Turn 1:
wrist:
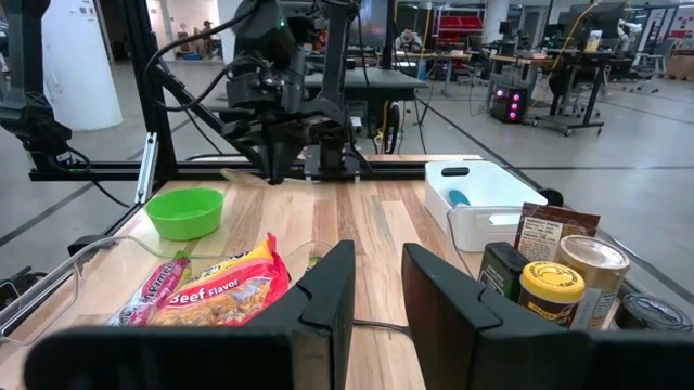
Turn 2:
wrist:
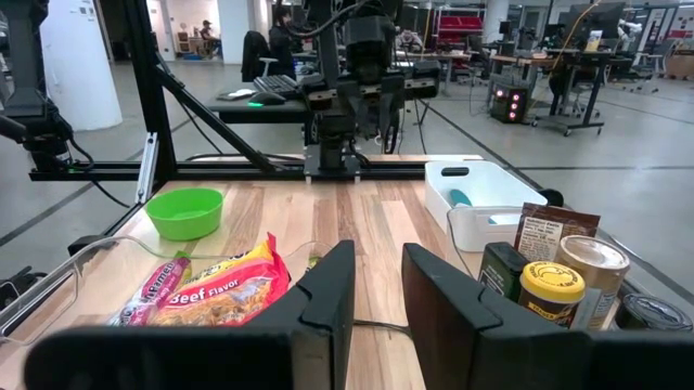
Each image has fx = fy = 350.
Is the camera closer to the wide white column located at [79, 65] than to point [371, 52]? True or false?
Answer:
False
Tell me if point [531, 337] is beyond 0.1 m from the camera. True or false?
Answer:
False
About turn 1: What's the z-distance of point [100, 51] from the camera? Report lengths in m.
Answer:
3.56 m
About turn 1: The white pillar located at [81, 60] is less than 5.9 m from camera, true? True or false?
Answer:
True
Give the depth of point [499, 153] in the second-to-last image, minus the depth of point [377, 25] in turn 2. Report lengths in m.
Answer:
3.26 m
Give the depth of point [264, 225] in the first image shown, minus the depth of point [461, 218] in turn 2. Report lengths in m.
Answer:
0.08 m
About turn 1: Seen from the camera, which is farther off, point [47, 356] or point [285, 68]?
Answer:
Point [285, 68]
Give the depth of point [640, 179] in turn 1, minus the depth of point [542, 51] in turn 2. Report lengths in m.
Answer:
-1.21 m
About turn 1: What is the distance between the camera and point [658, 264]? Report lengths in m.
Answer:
2.02 m
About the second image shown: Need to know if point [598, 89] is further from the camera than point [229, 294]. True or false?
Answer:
True
